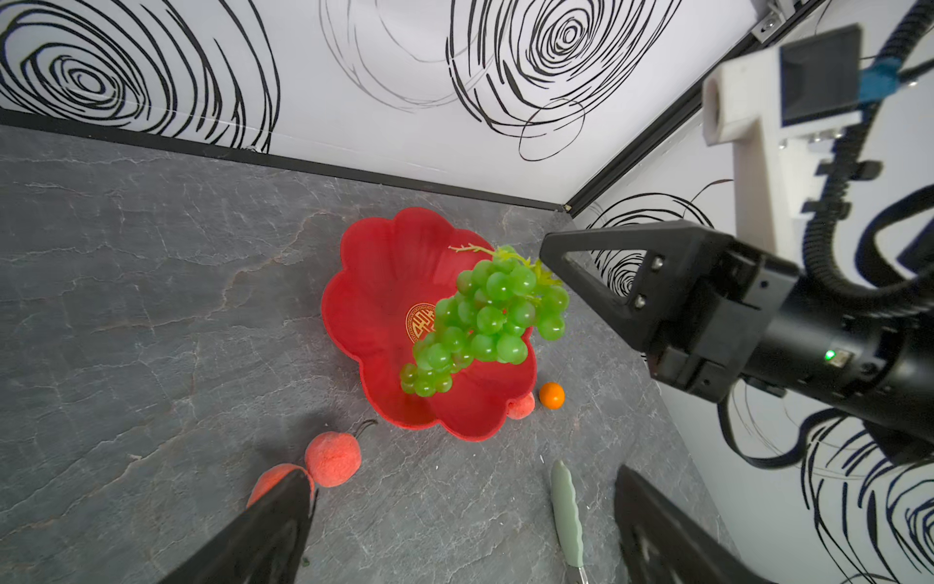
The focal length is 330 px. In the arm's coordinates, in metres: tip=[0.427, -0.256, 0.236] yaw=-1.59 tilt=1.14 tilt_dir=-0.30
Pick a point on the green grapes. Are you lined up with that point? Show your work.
Green grapes: at (485, 324)
Spot straight below the gripper: (309, 517)
Gap right in the image: about 0.050 m
Gap up in the image: about 0.089 m
Image right, in the arm's axes = (cos(yaw), sin(yaw)) = (cos(-1.59), sin(-1.59)) = (-0.019, -1.000)
Image up, in the arm's axes = (-sin(yaw), cos(yaw)) = (1.000, -0.019)
Move = gap right * image right + gap up * image up = 0.050 * (-0.019, -1.000) + 0.089 * (1.000, -0.019) = (0.088, -0.052) m
Target = tip + move = (0.427, -0.256) + (0.088, -0.052) = (0.515, -0.308) m
Length of the move = sqrt(0.088^2 + (-0.052)^2) = 0.102 m
Lined up (within 0.02 m)? 0.102 >= 0.02, so no
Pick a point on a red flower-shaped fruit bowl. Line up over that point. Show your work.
Red flower-shaped fruit bowl: at (385, 282)
Spot straight below the gripper: (309, 517)
Gap right in the image: about 0.030 m
Gap up in the image: about 0.219 m
Image right, in the arm's axes = (cos(yaw), sin(yaw)) = (cos(-1.59), sin(-1.59)) = (-0.019, -1.000)
Image up, in the arm's axes = (-sin(yaw), cos(yaw)) = (1.000, -0.019)
Move = gap right * image right + gap up * image up = 0.030 * (-0.019, -1.000) + 0.219 * (1.000, -0.019) = (0.218, -0.034) m
Target = tip + move = (0.427, -0.256) + (0.218, -0.034) = (0.645, -0.290) m
Length of the move = sqrt(0.218^2 + (-0.034)^2) = 0.221 m
Lined up already (within 0.02 m)? 0.221 >= 0.02, so no
